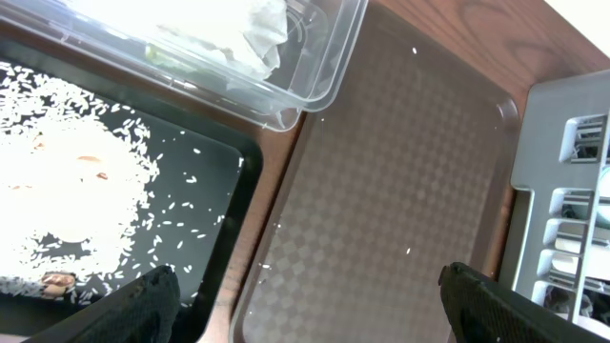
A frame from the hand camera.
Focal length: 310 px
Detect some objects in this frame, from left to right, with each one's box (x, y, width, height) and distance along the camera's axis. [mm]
clear plastic container: [0, 0, 368, 131], 313 mm
black tray: [0, 30, 262, 312], 286 mm
white plastic bag: [64, 0, 223, 80], 263 mm
brown checkered tray: [232, 5, 287, 338], 372 mm

